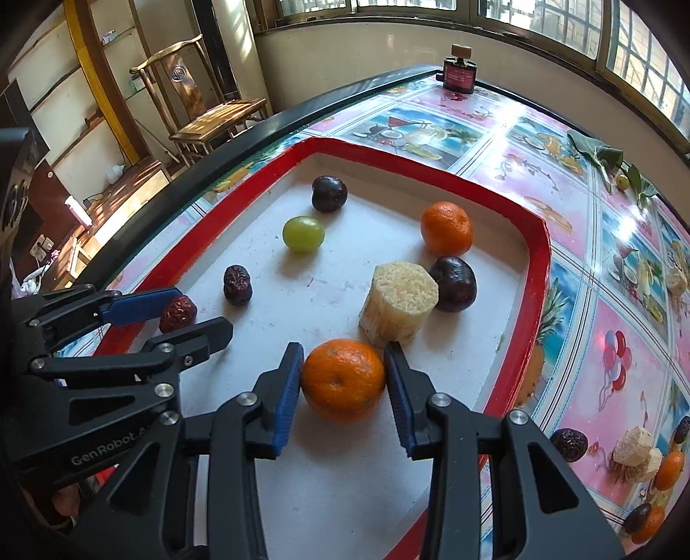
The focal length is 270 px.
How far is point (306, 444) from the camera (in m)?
0.110
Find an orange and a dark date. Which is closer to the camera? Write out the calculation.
Orange: pixel (343, 376), depth ≈ 9.5 cm
Dark date: pixel (180, 312), depth ≈ 13.8 cm
Comparison: 9.5 < 13.8
Answer: orange
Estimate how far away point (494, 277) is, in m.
0.145
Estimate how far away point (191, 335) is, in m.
0.111
